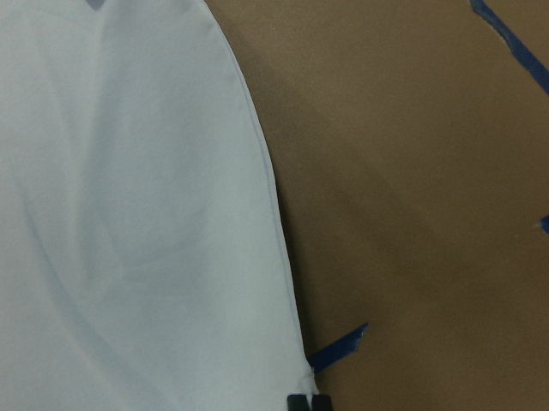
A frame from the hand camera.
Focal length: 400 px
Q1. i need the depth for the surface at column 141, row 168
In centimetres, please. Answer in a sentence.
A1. Seen from the camera, the surface at column 141, row 168 lies at a depth of 29.1cm.

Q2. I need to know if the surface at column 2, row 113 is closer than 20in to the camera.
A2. yes

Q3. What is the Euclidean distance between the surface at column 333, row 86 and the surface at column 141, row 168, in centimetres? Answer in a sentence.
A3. The distance from the surface at column 333, row 86 to the surface at column 141, row 168 is 15.0cm.

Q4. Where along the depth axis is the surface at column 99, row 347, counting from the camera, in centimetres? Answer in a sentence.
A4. The distance from the camera to the surface at column 99, row 347 is 26.6cm.

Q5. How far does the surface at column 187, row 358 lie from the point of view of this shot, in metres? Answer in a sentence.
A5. The range from the camera to the surface at column 187, row 358 is 0.255m.

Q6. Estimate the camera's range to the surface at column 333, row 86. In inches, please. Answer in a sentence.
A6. The range from the camera to the surface at column 333, row 86 is 11.0in.

